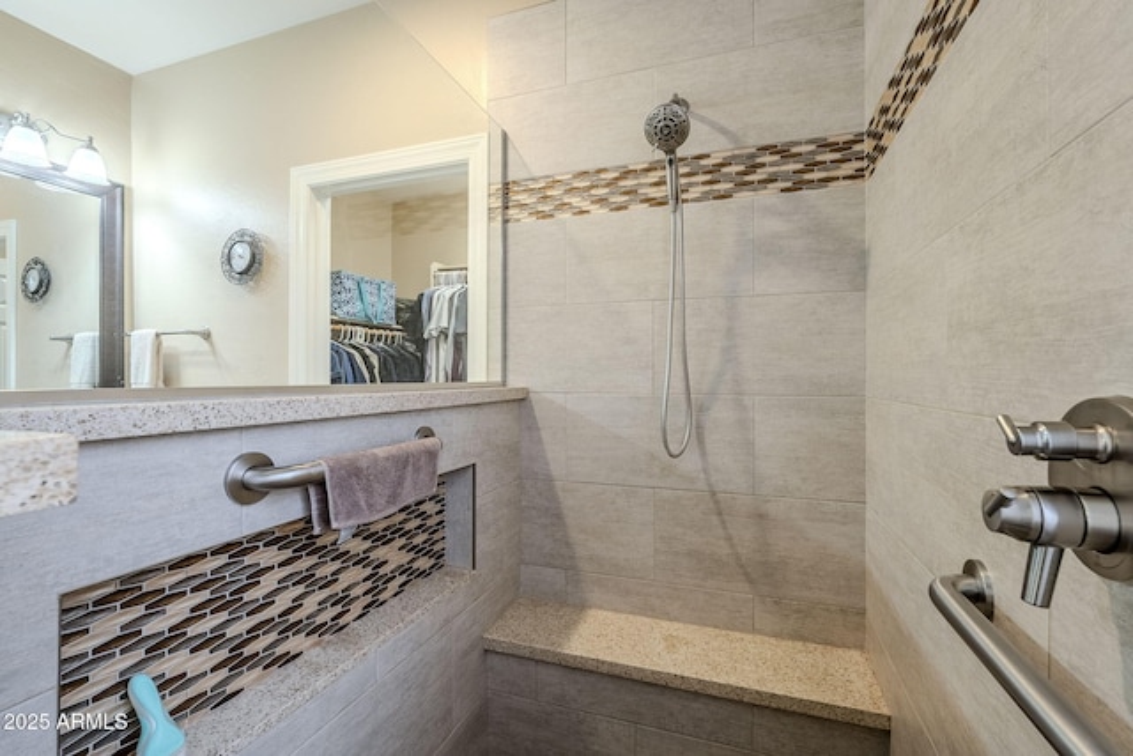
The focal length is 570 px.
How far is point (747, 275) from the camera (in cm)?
141.3
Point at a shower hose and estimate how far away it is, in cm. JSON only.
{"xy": [671, 330], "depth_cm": 141.7}
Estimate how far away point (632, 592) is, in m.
1.51
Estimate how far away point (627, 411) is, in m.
1.51
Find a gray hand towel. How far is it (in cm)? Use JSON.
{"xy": [372, 484], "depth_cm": 96.6}
